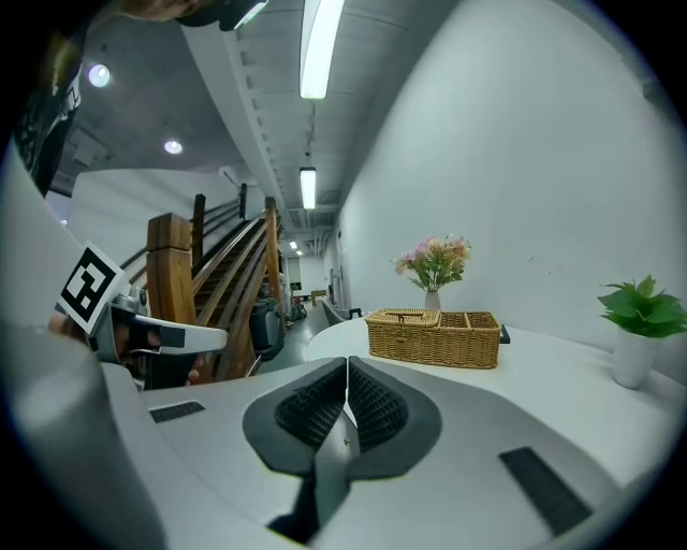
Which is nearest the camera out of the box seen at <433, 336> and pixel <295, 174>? The box seen at <433, 336>
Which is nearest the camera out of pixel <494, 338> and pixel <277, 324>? Pixel <494, 338>
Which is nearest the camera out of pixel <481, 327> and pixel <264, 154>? Pixel <481, 327>
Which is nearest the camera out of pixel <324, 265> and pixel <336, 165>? Pixel <336, 165>
